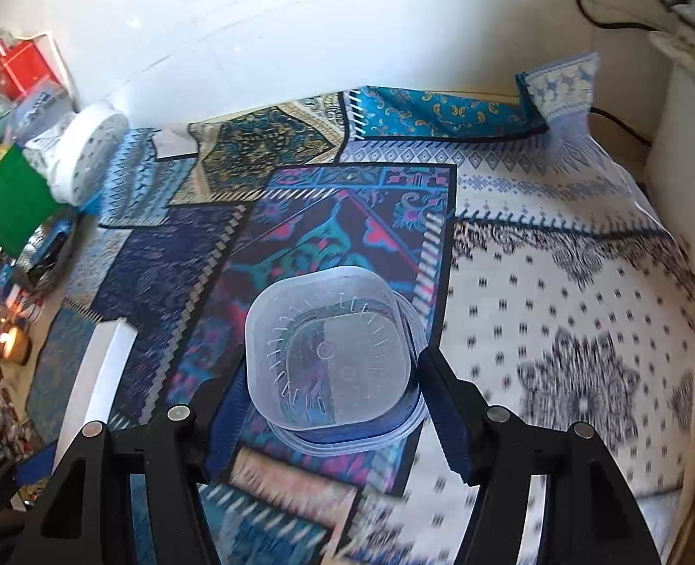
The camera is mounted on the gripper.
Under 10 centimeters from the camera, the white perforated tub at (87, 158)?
no
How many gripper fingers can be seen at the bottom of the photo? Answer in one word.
Two
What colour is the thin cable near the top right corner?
Black
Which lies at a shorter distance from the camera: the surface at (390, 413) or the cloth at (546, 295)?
the surface at (390, 413)
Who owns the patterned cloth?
Can't tell from the photo
